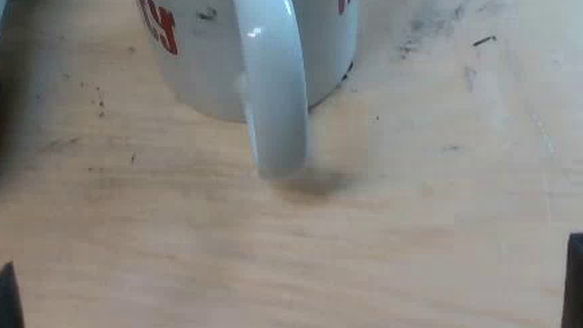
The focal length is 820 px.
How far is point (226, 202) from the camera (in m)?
0.29
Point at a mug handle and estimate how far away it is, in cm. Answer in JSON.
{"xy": [274, 74], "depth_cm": 23.2}
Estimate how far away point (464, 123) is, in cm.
30.2
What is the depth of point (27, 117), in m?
0.32
